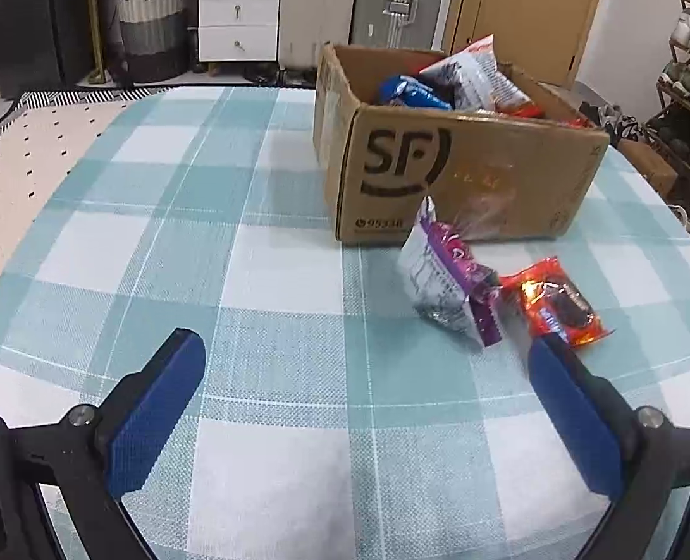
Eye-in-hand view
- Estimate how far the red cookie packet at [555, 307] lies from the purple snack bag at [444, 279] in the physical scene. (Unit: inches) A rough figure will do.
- 3 in
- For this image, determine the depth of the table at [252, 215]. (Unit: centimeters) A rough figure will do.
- 30 cm
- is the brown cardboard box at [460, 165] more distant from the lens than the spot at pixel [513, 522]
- yep
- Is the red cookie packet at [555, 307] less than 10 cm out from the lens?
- nope
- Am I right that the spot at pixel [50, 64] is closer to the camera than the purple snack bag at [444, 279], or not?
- nope
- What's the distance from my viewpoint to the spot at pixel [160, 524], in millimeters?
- 147 mm
